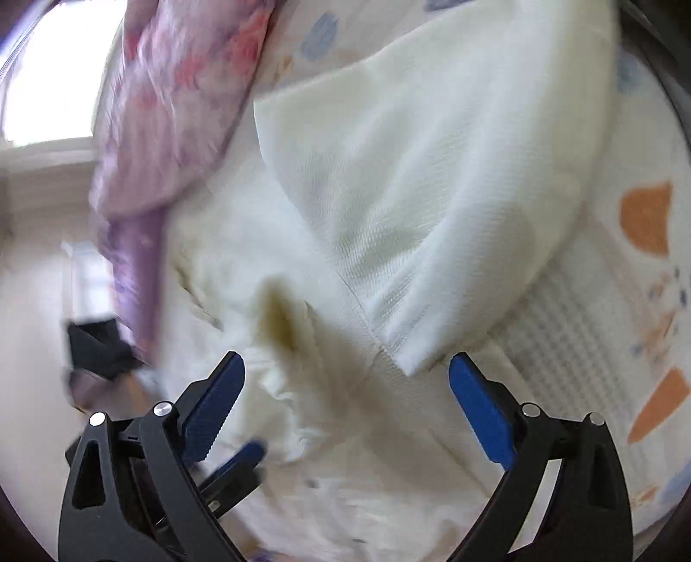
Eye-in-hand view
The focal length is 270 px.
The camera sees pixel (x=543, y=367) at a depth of 14.8 cm.
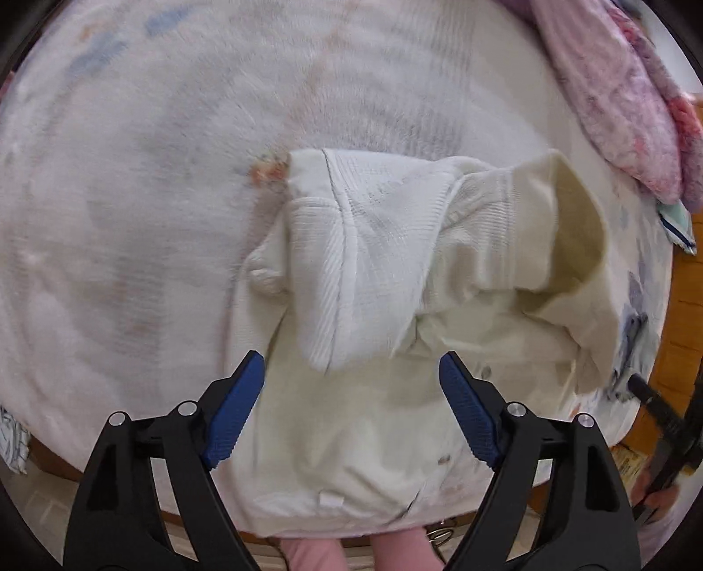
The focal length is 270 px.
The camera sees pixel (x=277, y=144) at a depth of 18.8 cm.
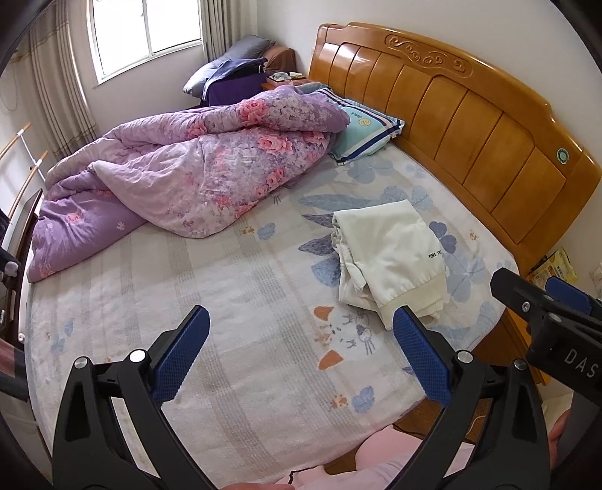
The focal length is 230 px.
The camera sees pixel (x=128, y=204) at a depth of 79.2 cm.
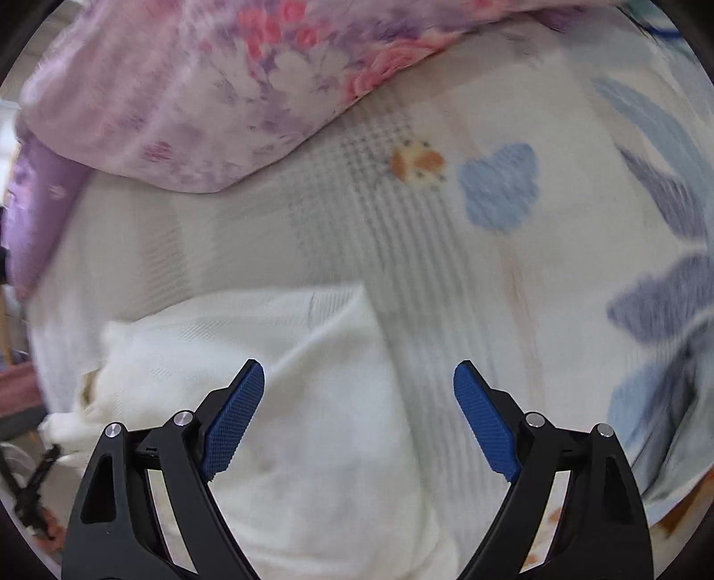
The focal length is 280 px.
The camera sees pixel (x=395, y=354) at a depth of 19.4 cm.
